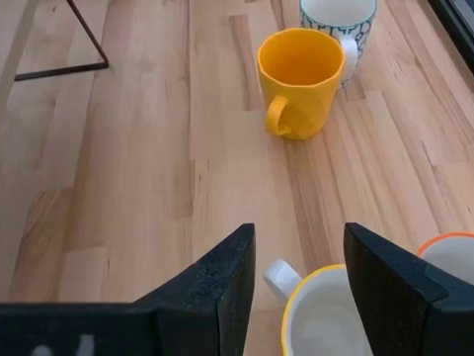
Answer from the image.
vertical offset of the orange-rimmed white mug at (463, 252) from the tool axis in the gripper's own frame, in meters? down 0.073 m
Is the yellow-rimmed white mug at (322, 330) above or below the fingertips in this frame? below
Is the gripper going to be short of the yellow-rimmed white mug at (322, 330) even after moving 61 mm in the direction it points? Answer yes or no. yes
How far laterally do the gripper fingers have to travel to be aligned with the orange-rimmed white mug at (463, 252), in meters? right 0.123 m
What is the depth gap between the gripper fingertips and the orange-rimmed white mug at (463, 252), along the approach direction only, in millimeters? approximately 98 mm
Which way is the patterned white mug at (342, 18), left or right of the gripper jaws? right
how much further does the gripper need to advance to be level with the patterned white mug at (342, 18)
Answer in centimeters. approximately 28.9 cm
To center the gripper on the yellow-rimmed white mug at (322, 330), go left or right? right
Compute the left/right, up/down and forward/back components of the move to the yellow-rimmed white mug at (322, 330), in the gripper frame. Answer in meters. right 0.026 m, down 0.146 m, forward 0.099 m
